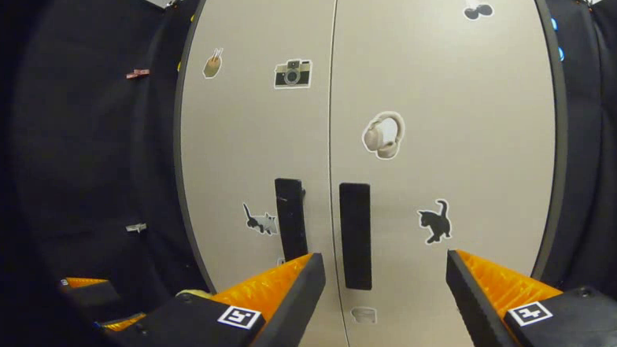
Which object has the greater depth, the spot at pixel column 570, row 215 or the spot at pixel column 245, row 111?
The spot at pixel column 570, row 215
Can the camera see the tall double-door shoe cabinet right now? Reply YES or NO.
YES
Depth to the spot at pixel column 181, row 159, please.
420 millimeters
